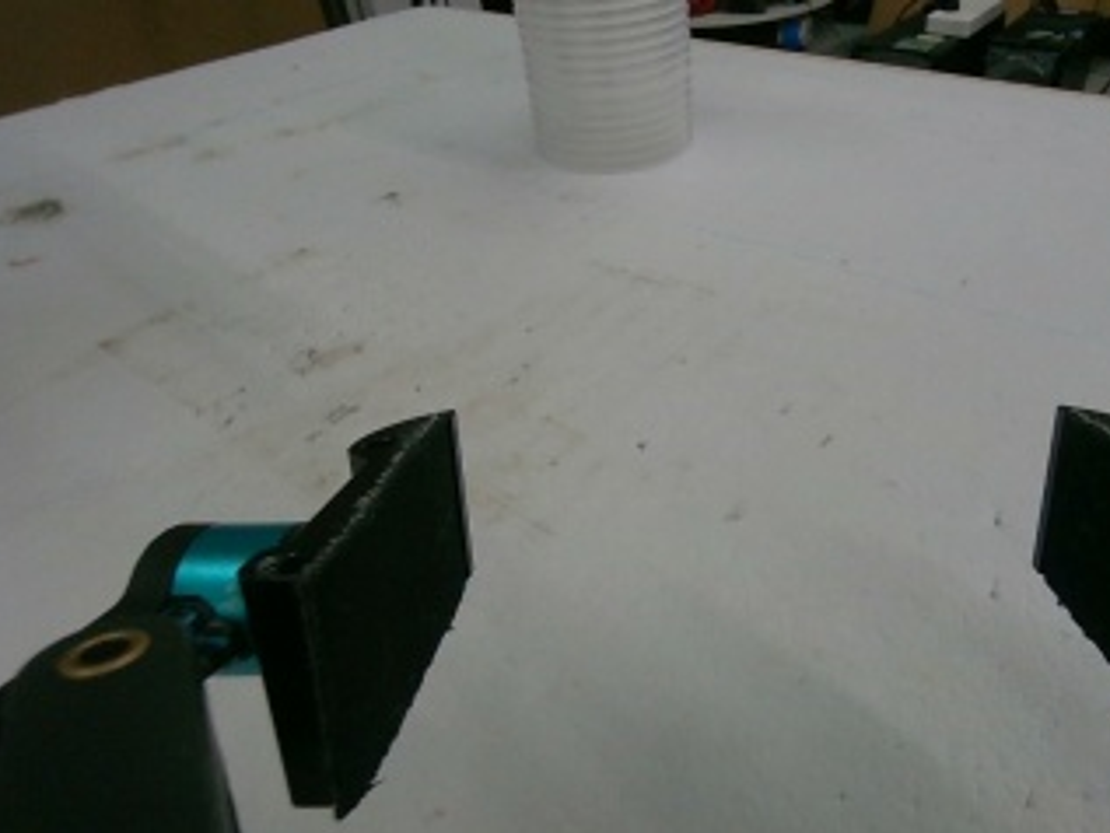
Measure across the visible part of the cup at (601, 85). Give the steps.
True size ≈ 6.4 cm
Opposite edges: (530, 85), (688, 85)
Size in the image = 688 − 530 = 158 px
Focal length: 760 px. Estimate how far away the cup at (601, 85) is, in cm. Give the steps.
Distance from the camera = focal length × true size ÷ size in the image = 760 × 6.4 ÷ 158 = 30.8 cm
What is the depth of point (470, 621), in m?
0.149
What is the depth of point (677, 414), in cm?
19.3
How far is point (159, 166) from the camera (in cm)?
35.9
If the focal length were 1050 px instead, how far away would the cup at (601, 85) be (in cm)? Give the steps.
Distance from the camera = focal length × true size ÷ size in the image = 1050 × 6.4 ÷ 158 = 42.5 cm
